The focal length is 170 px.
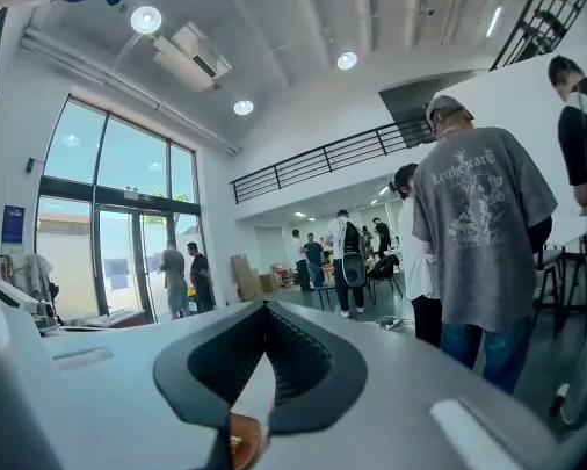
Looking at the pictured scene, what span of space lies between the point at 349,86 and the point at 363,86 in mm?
407

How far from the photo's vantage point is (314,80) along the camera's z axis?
4.29 m

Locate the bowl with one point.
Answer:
(246, 442)

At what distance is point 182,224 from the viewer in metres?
3.66

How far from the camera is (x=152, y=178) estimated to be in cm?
295.7

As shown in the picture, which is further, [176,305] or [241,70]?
[241,70]

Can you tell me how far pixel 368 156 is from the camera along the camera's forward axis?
4.15 metres

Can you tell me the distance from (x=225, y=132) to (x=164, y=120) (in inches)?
95.15

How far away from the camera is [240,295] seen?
4.38 m

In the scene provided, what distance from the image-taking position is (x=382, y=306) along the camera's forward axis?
2.52 meters

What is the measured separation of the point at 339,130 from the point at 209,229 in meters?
4.34

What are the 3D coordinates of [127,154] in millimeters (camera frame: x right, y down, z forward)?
(-3309, -1553, 2367)

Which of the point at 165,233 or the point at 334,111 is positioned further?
the point at 334,111

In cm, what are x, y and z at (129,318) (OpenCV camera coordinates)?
(-175.3, 98.7, 136.9)

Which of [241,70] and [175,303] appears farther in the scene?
[241,70]

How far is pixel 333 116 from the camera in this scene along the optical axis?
429.7 centimetres

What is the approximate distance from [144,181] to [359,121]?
5.48m

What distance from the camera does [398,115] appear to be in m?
4.00
